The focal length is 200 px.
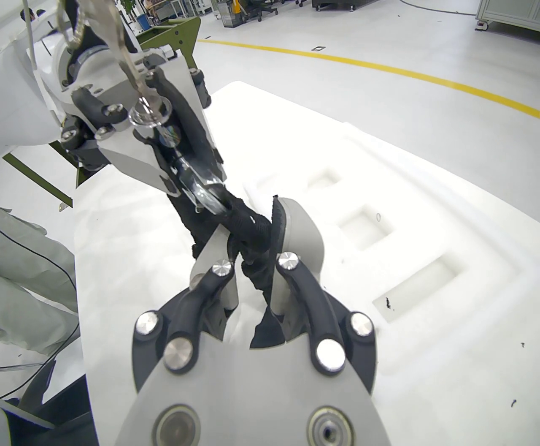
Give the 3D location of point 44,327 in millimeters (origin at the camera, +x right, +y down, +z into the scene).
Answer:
(-693, 356, 599)

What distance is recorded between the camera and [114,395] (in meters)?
0.253

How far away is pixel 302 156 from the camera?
37.4cm

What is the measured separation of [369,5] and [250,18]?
2066mm

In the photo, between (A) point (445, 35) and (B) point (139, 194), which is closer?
(B) point (139, 194)

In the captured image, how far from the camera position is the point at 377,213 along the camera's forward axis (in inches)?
9.97

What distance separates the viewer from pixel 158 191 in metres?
0.450

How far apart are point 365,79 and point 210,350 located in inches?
77.92

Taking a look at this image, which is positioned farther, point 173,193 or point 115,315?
point 115,315

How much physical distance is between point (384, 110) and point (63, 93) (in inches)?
62.46

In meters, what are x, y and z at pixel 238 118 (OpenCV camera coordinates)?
(-0.058, -0.252, 0.513)

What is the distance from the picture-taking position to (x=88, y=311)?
1.098 ft

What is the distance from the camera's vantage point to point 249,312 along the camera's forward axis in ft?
0.861

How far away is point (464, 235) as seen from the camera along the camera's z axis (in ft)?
0.750

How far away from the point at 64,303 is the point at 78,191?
0.493 meters

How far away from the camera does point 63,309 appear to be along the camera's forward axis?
75.4 cm

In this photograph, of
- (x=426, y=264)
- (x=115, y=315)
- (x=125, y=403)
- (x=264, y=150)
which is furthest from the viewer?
(x=264, y=150)
